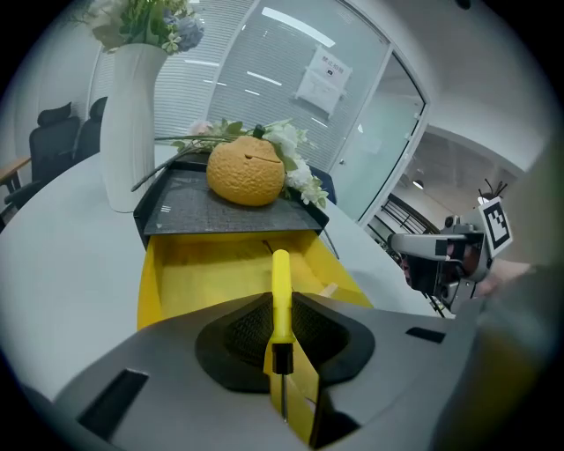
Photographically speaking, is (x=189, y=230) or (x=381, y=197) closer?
(x=189, y=230)

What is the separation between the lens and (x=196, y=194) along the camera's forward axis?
13.6 cm

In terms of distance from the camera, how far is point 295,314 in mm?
94

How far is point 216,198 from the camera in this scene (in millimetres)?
144

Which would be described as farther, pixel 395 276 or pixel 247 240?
pixel 395 276

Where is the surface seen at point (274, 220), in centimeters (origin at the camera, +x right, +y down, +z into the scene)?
(-0.8, -0.7, 15.3)

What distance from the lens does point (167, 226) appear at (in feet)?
0.293

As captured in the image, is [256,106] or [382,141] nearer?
[256,106]

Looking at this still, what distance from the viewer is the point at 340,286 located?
0.489ft

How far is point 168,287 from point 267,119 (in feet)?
3.461

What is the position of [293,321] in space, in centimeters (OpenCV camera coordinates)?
(1.0, 7.7, 9.6)

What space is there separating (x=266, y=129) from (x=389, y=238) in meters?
0.233

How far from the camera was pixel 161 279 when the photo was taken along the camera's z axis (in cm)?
9.8

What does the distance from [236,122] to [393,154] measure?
78.21 inches

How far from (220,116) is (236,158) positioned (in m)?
0.938

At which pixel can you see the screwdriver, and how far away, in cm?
(279, 291), 10.8 cm

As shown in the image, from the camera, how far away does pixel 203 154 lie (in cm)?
20.7

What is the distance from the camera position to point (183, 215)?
0.346ft
